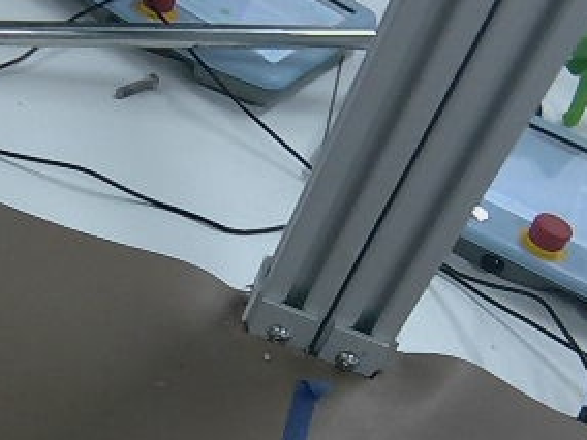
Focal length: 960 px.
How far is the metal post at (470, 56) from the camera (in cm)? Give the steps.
Real span ≈ 6.3 cm
Edge pixels: (386, 10), (540, 95)
Span in the image = √((540 − 386)² + (95 − 10)²) = 176 px
Distance = focal length × real span ÷ span in the image = 960 × 6.3 ÷ 176 = 34.4 cm
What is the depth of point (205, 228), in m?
0.661
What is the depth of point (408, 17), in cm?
33.8
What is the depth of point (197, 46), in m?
0.759
